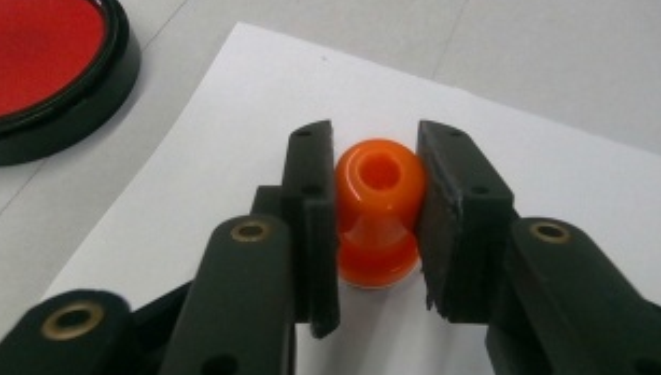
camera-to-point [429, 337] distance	10cm.
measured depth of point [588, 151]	13cm.
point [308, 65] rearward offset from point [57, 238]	3cm.
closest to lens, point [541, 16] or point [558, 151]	Point [558, 151].
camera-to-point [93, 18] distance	15cm.
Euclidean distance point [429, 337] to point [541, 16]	12cm.
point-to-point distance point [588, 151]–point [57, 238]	15cm.
